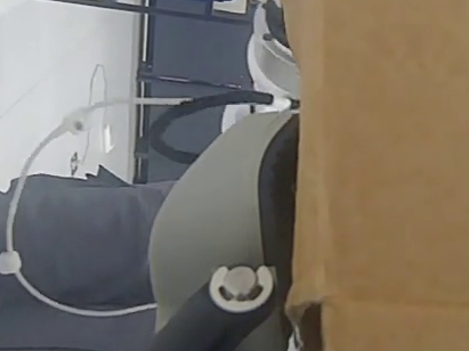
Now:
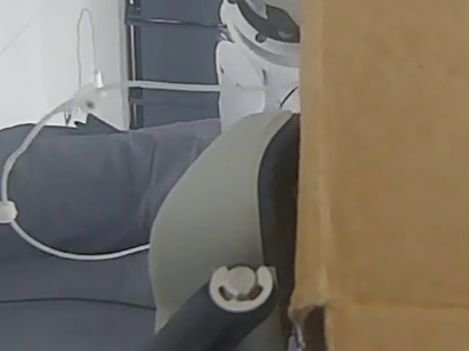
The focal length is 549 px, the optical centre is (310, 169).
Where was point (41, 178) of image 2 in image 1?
[49, 228]
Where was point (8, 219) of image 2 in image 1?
[12, 270]
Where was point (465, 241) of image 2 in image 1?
moved
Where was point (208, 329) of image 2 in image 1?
on the gripper
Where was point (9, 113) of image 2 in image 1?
[18, 162]
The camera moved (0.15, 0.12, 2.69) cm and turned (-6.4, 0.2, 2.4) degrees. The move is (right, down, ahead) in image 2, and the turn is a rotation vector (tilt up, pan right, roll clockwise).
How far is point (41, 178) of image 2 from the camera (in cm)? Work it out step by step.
In image 1: (49, 228)
Lens distortion: small
Corrected for the turn = (49, 228) rotated by (6.4, -0.2, -2.4) degrees = (50, 177)
Disparity in x = 50 - 41 = 9 px, too small to triangulate
Estimated depth: about 79.9 cm
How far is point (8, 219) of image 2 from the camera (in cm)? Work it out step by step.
In image 1: (12, 270)
Lens distortion: too large to triangulate
Estimated depth: about 78.3 cm
